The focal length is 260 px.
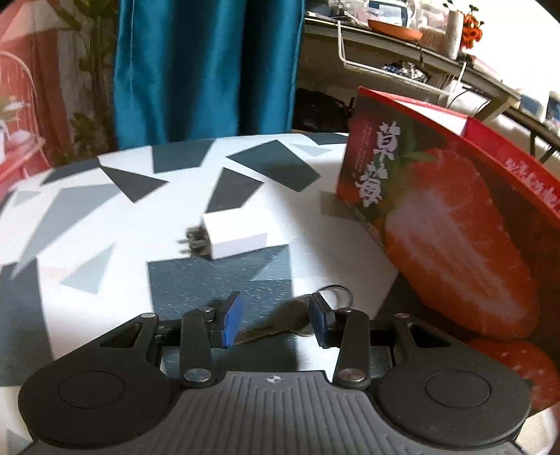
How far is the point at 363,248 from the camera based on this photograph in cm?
22.8

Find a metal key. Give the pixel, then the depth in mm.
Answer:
[280,322], 165 mm

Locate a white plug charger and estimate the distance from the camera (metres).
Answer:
[238,237], 0.194 metres

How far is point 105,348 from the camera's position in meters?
0.062

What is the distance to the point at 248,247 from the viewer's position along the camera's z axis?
0.674 feet

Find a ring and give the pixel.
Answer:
[334, 293]

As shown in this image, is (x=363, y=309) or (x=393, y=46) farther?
(x=393, y=46)

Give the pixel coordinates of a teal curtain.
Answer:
(207, 70)

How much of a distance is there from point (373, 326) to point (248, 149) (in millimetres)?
327

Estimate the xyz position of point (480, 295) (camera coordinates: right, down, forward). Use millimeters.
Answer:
(133, 39, 128)

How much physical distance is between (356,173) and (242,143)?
0.677 ft

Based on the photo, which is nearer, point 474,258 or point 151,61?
point 474,258

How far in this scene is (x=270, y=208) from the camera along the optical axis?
0.260 m

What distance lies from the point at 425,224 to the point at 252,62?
38.8 cm

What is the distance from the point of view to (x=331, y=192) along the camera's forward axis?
295mm

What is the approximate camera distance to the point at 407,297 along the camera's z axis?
18.8cm

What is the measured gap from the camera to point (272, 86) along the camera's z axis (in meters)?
0.417

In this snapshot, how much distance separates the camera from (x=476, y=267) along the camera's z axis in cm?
13.0

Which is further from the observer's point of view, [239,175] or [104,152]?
[104,152]

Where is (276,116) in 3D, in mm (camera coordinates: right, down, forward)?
(4, -228, 461)

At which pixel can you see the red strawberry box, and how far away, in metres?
(438, 224), 0.160 metres
